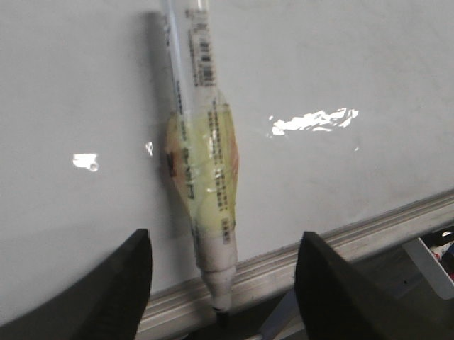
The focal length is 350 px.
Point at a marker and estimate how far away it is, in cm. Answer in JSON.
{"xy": [201, 148], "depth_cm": 12.0}
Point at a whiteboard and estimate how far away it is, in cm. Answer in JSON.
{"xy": [84, 69], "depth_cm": 12.0}
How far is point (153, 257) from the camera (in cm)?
13.4
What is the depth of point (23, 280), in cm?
11.5
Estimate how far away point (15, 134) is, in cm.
11.0
